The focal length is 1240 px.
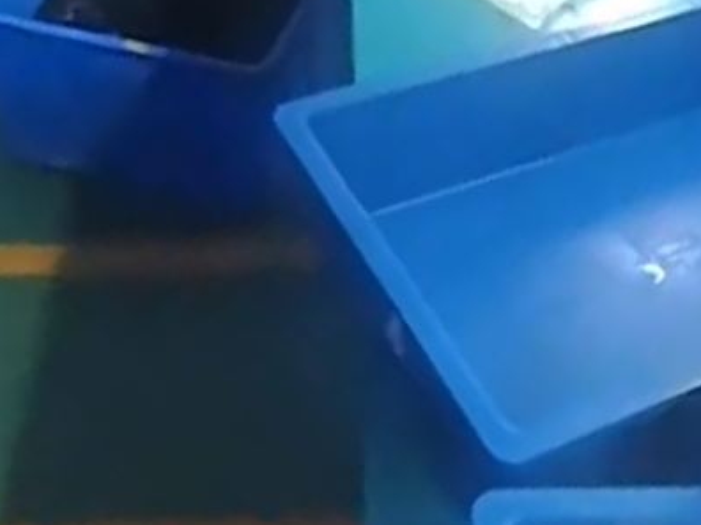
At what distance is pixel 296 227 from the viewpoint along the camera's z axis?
1989 millimetres

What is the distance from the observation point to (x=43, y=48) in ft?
6.46

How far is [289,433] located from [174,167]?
483mm

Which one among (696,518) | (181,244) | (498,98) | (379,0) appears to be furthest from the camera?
(181,244)

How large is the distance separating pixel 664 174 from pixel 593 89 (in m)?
0.11

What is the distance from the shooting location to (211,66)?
1.96 metres

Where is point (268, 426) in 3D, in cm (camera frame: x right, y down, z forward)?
(-13.4, 27.0, 204.5)

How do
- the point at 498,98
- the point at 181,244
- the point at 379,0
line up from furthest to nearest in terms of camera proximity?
the point at 181,244 → the point at 379,0 → the point at 498,98

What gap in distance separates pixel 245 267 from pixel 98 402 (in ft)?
1.01

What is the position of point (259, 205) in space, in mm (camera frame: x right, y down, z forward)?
(-145, -91, 1981)

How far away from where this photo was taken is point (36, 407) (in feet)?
6.31

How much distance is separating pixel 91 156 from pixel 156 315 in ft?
0.97

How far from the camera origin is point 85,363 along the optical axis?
1950 millimetres

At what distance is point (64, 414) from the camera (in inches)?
76.44

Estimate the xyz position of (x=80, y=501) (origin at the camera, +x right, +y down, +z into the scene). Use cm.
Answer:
(-41.7, 37.0, 195.0)

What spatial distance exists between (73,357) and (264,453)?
34.8cm

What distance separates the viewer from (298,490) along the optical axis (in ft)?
6.72

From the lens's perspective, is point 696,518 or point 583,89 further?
point 583,89

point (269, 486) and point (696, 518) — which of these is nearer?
point (696, 518)

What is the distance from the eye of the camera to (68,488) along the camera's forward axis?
1.95m

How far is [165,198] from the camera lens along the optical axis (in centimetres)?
209.0

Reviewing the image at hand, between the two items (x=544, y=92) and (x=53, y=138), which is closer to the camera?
(x=544, y=92)

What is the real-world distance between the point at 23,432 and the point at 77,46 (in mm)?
604
